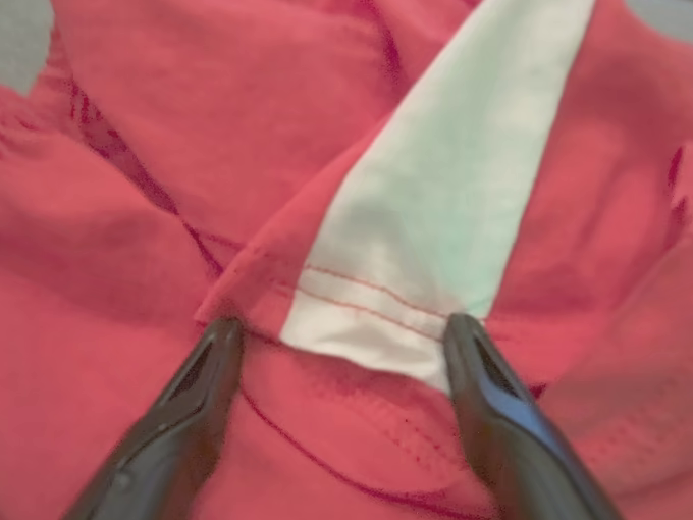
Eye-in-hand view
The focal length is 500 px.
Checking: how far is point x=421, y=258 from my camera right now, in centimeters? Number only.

10.1

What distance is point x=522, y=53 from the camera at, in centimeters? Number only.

11.1

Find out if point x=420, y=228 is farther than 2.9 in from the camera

yes

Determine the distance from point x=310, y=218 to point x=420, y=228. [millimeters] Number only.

22

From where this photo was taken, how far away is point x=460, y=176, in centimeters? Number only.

10.3

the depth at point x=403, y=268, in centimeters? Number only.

10.0

